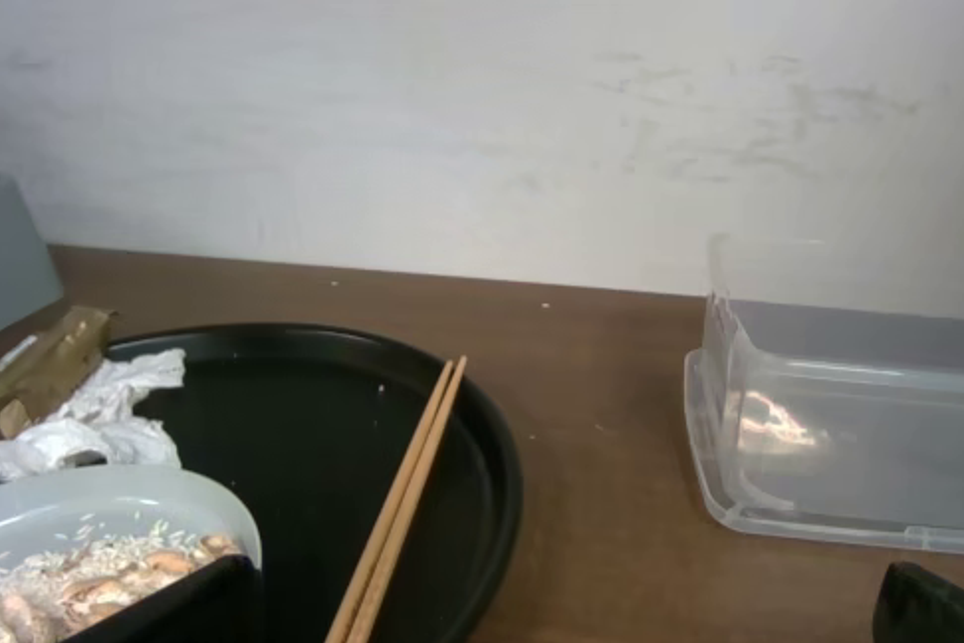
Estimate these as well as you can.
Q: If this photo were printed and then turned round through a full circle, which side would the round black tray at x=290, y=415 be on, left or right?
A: Left
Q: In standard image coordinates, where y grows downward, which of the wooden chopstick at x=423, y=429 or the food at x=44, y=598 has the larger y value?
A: The food
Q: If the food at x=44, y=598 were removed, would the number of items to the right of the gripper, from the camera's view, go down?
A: No
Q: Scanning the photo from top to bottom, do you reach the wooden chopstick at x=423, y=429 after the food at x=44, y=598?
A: No
